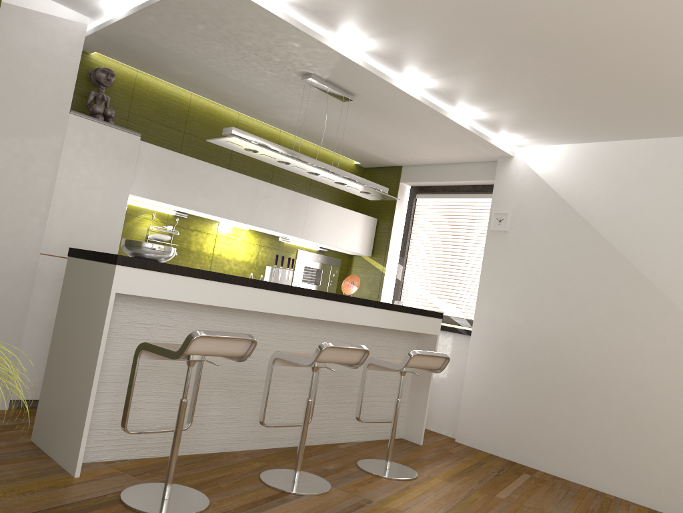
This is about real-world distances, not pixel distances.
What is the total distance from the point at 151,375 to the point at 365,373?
4.72ft

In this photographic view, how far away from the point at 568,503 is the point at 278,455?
1.99 meters

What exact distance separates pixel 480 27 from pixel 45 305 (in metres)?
3.36

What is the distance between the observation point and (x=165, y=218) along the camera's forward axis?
5191 millimetres

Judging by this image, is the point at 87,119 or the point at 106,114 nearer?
the point at 87,119

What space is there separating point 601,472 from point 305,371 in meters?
2.39

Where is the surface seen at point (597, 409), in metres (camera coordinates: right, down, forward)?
(1.99, 1.18, 4.59)

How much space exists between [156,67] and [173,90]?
0.47 m

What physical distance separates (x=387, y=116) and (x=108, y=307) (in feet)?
9.40

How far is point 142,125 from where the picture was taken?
4.98m

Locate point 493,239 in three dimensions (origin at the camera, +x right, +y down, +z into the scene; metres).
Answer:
(1.41, -0.16, 5.48)

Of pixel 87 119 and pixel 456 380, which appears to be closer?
pixel 87 119

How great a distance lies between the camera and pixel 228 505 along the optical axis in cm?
293

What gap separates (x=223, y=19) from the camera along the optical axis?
3.63 metres

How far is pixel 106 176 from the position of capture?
433cm

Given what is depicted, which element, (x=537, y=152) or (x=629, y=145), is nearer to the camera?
(x=629, y=145)

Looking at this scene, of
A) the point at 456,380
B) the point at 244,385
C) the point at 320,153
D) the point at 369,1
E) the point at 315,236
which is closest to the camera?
the point at 369,1

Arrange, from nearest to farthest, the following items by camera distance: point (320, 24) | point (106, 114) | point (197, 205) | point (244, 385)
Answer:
point (320, 24) < point (244, 385) < point (106, 114) < point (197, 205)

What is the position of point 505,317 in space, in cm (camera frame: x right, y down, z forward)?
(146, 54, 527)

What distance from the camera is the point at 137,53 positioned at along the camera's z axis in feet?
14.6

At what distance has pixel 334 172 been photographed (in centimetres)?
448

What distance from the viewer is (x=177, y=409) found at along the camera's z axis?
3576mm

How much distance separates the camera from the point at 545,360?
494 cm
